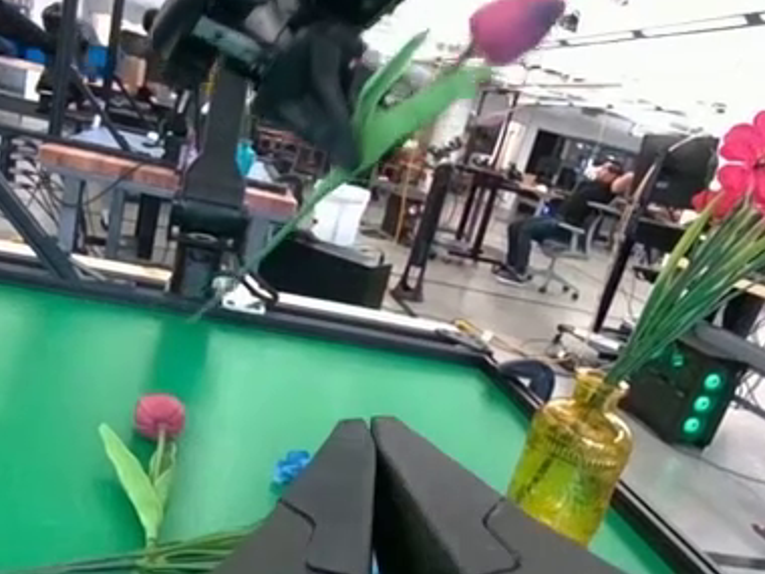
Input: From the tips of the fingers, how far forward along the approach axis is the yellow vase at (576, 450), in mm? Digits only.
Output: 280
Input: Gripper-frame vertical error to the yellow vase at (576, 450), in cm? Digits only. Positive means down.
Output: 16
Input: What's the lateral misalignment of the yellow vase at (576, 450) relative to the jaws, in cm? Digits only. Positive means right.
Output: 17
